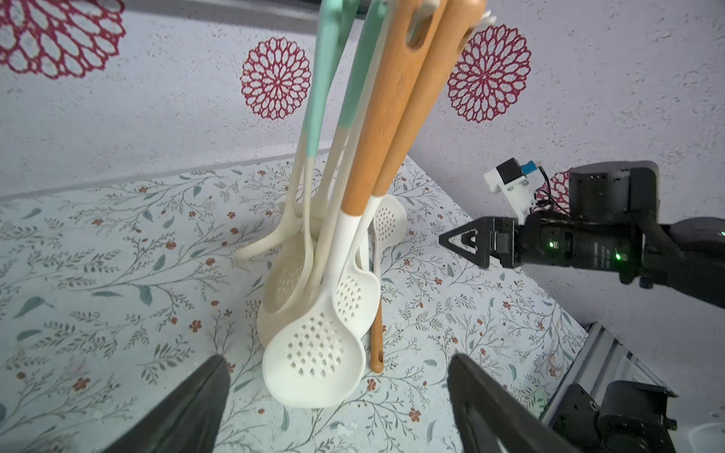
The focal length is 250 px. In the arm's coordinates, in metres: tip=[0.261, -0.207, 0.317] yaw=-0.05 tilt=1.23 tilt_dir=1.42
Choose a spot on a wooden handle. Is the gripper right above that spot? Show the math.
Wooden handle: pixel (374, 346)
Where the gripper would land: (281, 443)
Gap right in the image ≈ 0.127 m
Gap up in the image ≈ 0.115 m
Image right, in the arm's axes = (cos(yaw), sin(yaw)) = (cos(-0.05), sin(-0.05)) = (0.999, -0.050)
Image up, in the arm's axes = (-sin(yaw), cos(yaw)) = (0.050, 0.999)
Move = gap right × image right + gap up × image up = 0.127 × (0.999, -0.050) + 0.115 × (0.050, 0.999) = (0.133, 0.109) m
New position = tip + move = (0.261, -0.207) + (0.133, 0.109) = (0.394, -0.098) m
Length of the move = √(0.133² + 0.109²) = 0.172 m
Lined up (within 0.02 m)? 0.172 ≥ 0.02, so no
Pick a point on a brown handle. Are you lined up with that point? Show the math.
Brown handle: pixel (424, 102)
Where the gripper would land: (281, 443)
Gap right in the image ≈ 0.032 m
Gap up in the image ≈ 0.115 m
Image right, in the arm's axes = (cos(yaw), sin(yaw)) = (cos(-0.05), sin(-0.05)) = (0.999, -0.050)
Image up, in the arm's axes = (-sin(yaw), cos(yaw)) = (0.050, 0.999)
Move = gap right × image right + gap up × image up = 0.032 × (0.999, -0.050) + 0.115 × (0.050, 0.999) = (0.038, 0.113) m
New position = tip + move = (0.261, -0.207) + (0.038, 0.113) = (0.299, -0.094) m
Length of the move = √(0.038² + 0.113²) = 0.119 m
Lined up (within 0.02 m)? 0.119 ≥ 0.02, so no
